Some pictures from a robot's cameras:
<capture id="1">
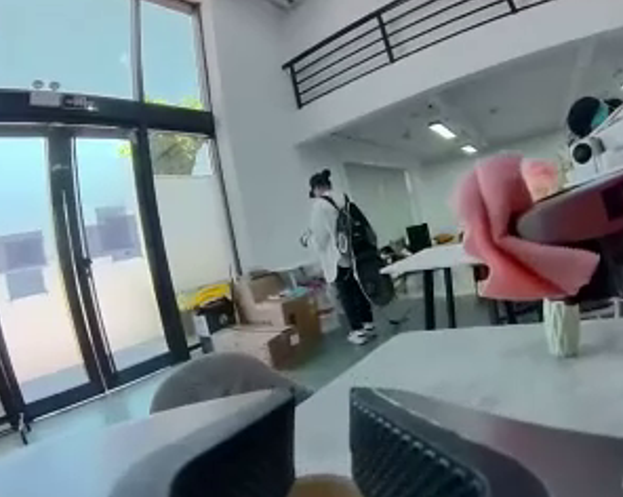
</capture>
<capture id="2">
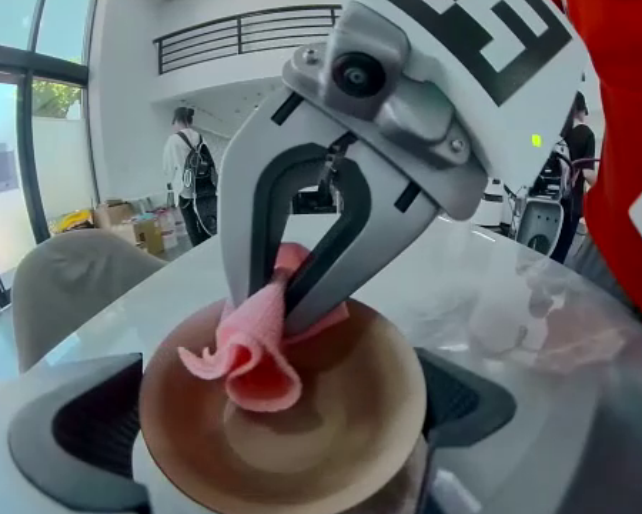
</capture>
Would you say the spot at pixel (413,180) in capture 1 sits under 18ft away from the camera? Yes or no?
No

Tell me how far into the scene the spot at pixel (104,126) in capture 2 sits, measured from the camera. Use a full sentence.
Relative to the camera, the spot at pixel (104,126) in capture 2 sits at a depth of 5.7ft.

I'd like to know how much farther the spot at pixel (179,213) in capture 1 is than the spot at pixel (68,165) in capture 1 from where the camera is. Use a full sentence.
Measured from the camera, the spot at pixel (179,213) in capture 1 sits behind the spot at pixel (68,165) in capture 1 by 2.9ft.

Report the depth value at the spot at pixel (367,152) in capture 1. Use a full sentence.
The distance from the camera to the spot at pixel (367,152) in capture 1 is 20.5ft.

